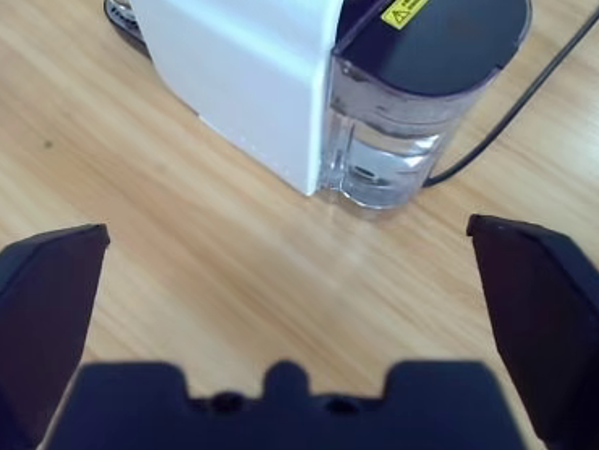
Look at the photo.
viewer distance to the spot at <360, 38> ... 243 millimeters
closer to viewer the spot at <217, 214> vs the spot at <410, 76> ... the spot at <410, 76>
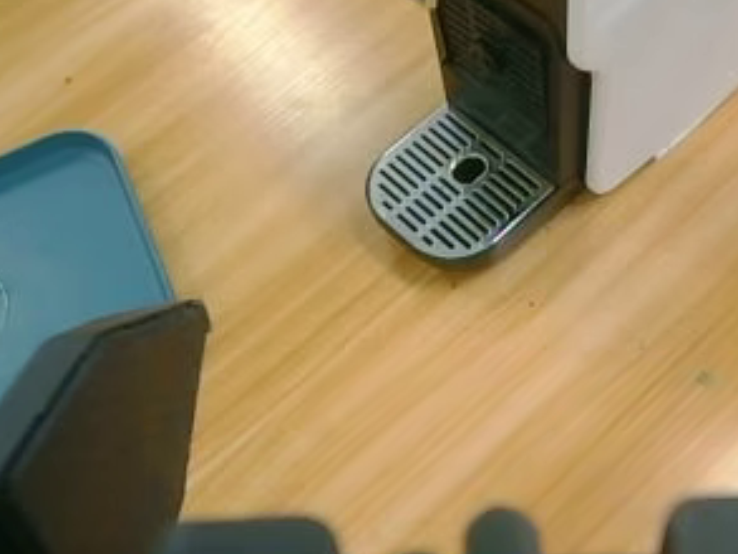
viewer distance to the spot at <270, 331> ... 400 millimeters
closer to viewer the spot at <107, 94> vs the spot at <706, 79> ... the spot at <706, 79>
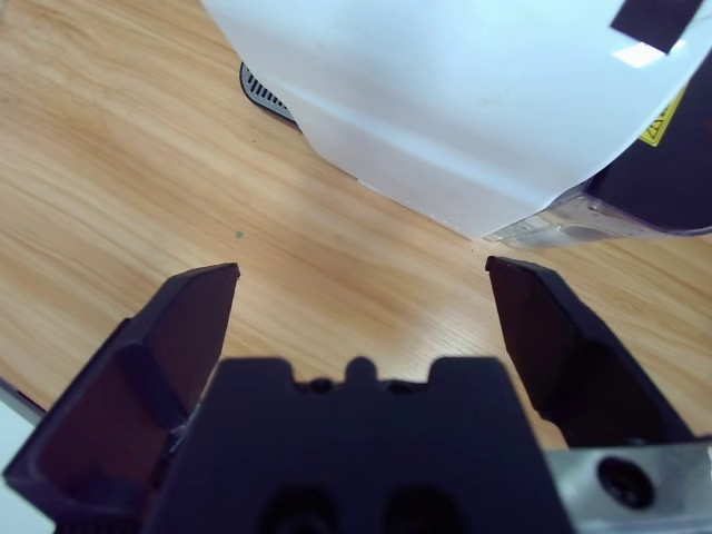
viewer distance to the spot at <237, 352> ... 334 millimeters
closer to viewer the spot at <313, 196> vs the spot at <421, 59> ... the spot at <421, 59>
